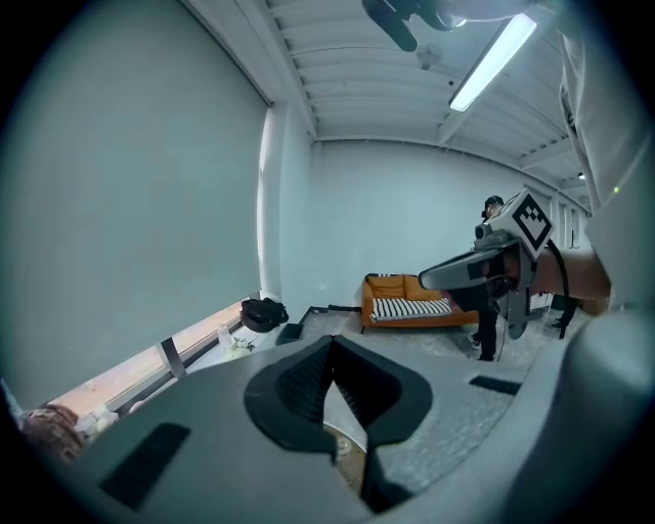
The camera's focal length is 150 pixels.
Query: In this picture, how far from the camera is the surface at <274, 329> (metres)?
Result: 1.28
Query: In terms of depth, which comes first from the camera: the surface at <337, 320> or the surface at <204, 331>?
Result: surface at <204, 331>
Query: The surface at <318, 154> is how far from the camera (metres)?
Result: 2.10
